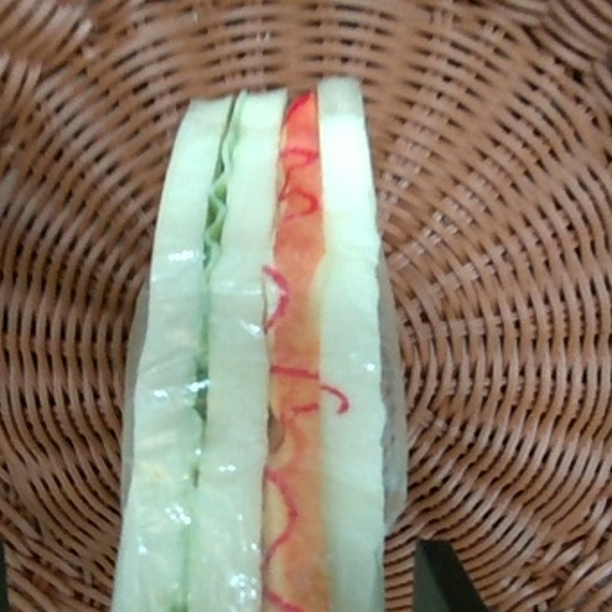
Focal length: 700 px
### Must the end effector translate rightward to align with the basket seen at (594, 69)? Yes or no?
Yes.

### Would the basket remain out ahead of the end effector after it moves 9 centimetres forward? Yes or no?
No.

